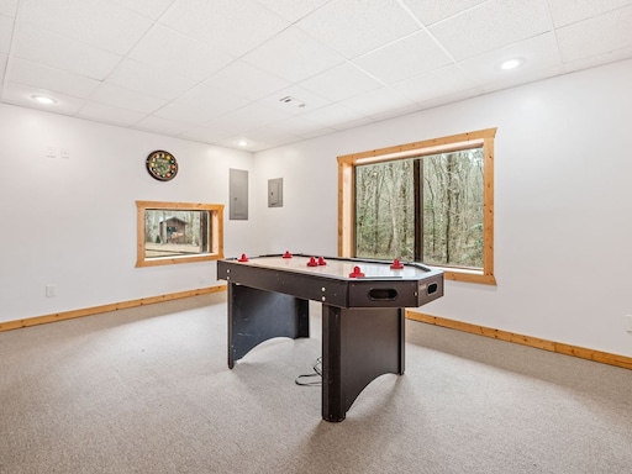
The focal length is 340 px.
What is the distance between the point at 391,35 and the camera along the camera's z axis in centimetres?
249

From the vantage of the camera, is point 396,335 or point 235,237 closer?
point 396,335

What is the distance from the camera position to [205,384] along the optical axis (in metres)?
2.50

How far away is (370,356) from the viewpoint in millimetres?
2332

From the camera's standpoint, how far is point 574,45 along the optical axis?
2626mm

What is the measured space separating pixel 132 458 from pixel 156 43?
109 inches

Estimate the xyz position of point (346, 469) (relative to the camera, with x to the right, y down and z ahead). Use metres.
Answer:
(0.15, 1.15, 1.63)

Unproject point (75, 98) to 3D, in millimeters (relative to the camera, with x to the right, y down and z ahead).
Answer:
(-2599, -1500, 3661)

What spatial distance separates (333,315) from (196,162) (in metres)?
4.39

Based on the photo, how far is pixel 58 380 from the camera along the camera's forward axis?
99.8 inches

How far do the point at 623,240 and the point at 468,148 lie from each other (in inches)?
66.5

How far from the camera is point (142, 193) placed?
490 cm

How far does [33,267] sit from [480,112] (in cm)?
541

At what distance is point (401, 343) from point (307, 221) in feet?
10.0

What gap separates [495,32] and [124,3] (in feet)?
8.29

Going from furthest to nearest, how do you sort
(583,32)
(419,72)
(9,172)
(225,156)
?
(225,156), (9,172), (419,72), (583,32)

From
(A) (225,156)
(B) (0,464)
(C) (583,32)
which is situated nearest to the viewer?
(B) (0,464)

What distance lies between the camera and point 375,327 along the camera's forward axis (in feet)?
7.82

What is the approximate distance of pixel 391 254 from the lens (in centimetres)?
484

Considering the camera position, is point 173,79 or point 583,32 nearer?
point 583,32

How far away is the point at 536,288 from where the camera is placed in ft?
10.8

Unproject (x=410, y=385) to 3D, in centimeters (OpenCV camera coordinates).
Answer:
(71, 112, 249)
